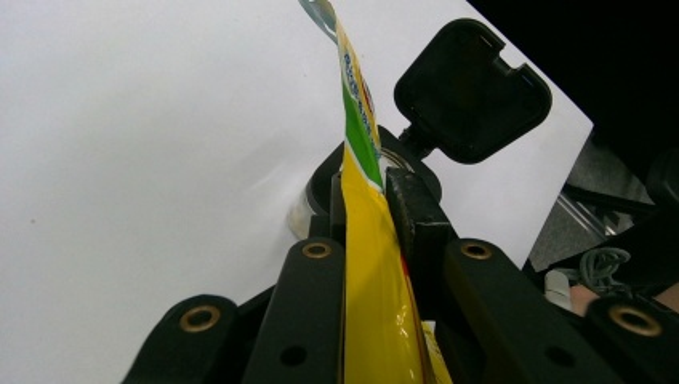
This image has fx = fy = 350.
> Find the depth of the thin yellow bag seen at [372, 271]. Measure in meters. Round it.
0.08 m
